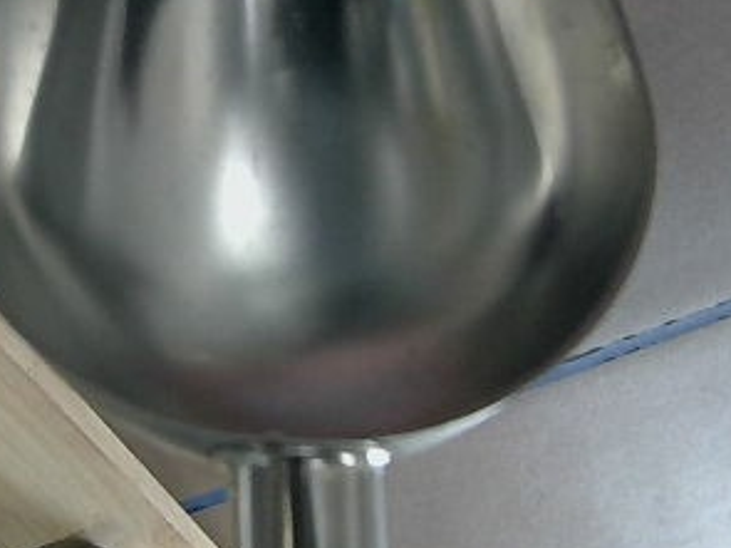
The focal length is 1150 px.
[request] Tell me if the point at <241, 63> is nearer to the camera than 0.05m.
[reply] no
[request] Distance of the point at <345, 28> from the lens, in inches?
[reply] The point at <345, 28> sits about 5.0in away.
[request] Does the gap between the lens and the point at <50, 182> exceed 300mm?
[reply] no
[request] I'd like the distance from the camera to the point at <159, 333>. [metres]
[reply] Roughly 0.124m from the viewpoint.
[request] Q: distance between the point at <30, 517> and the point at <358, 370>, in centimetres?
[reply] Close to 39.1cm.
